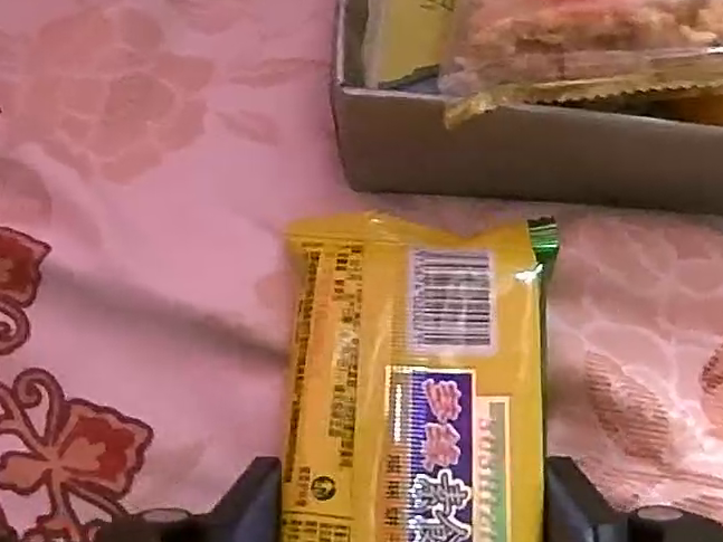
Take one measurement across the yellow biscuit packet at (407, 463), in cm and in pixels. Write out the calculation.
Real span ≈ 4.4 cm
Opposite edges: (282, 459), (542, 468)
Span in pixels = √((542 − 282)² + (468 − 459)²) = 260 px
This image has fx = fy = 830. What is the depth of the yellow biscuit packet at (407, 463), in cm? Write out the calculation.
Distance from the camera = focal length × real span / span in pixels = 830 × 4.4 / 260 = 14.0 cm
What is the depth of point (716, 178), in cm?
17.5
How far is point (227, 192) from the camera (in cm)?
18.8
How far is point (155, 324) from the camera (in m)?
0.167
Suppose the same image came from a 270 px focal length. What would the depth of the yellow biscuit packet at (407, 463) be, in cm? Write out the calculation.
Distance from the camera = focal length × real span / span in pixels = 270 × 4.4 / 260 = 4.6 cm
